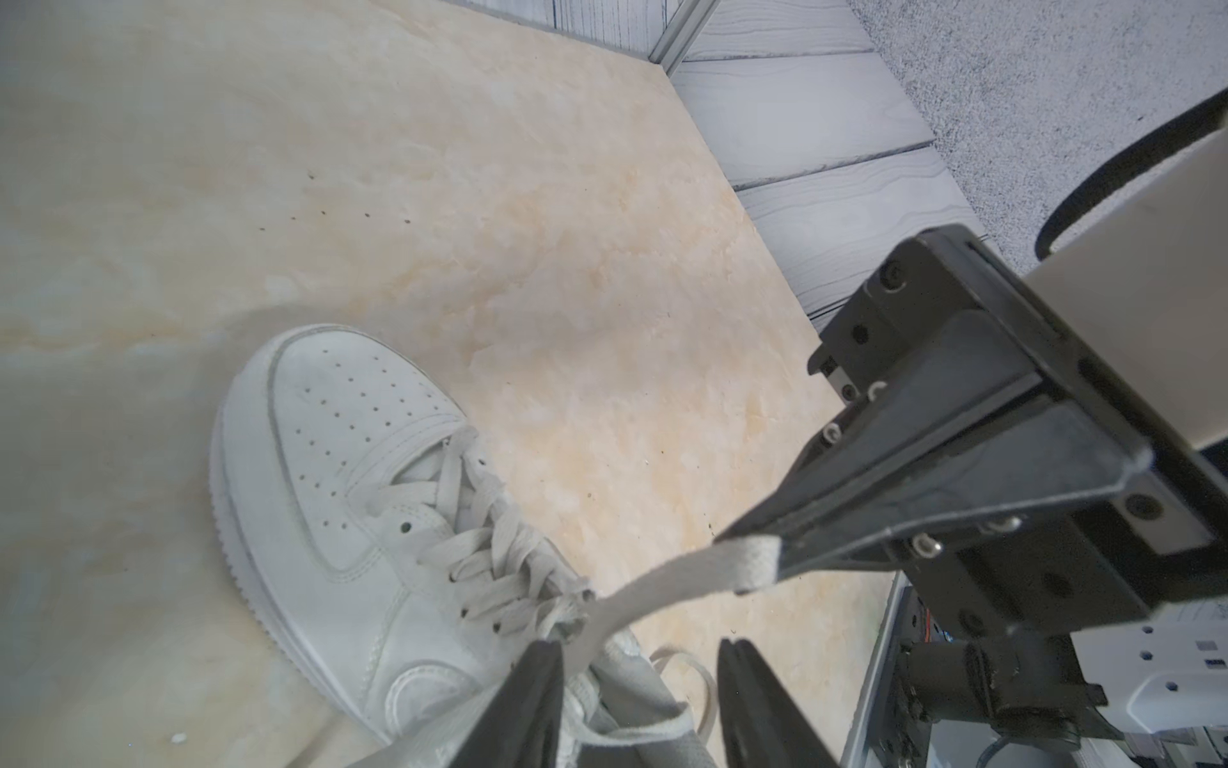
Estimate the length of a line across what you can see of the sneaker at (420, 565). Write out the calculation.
Physical span ~ 19.3 cm
Endpoints: (210, 461), (664, 686)
Apparent span = sqrt((664 - 210)**2 + (686 - 461)**2) = 507 px
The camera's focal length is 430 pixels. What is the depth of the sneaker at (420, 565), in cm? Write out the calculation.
Depth = focal length * physical span / apparent span = 430 * 19.3 / 507 = 16.4 cm
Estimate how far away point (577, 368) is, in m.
0.324
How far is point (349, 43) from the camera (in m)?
0.303
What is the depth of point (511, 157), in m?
0.363
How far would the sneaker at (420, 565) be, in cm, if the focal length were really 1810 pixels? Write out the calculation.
Depth = focal length * physical span / apparent span = 1810 * 19.3 / 507 = 68.9 cm
